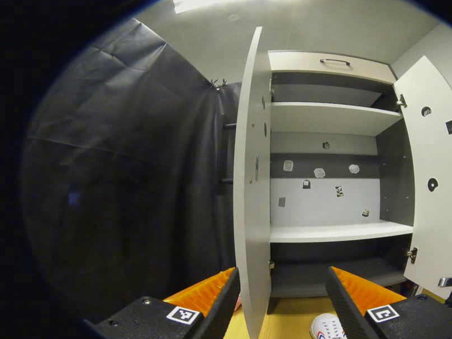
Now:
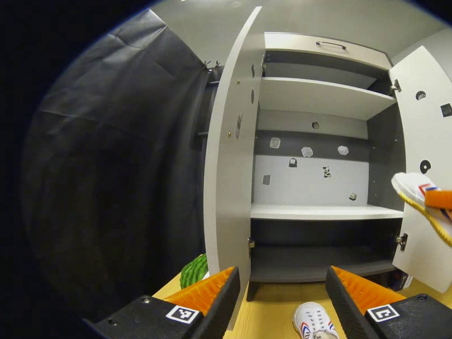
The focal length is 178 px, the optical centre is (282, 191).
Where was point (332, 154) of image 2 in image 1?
[343, 174]
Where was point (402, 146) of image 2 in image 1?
[410, 163]
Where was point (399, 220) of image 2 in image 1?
[409, 235]
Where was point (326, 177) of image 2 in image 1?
[339, 196]
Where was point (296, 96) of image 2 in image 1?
[306, 119]
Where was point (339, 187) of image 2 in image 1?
[352, 205]
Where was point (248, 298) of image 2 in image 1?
[269, 311]
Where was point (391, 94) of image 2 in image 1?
[398, 109]
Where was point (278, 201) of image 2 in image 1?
[294, 222]
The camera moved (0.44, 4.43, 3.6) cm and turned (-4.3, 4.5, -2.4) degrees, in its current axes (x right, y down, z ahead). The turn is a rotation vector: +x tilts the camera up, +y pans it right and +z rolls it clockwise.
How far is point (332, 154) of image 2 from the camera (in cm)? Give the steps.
In image 1: (343, 174)
Lens distortion: too large to triangulate
Depth ≈ 76.1 cm
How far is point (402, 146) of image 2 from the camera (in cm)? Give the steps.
In image 1: (410, 163)
Lens distortion: too large to triangulate
Depth ≈ 49.1 cm
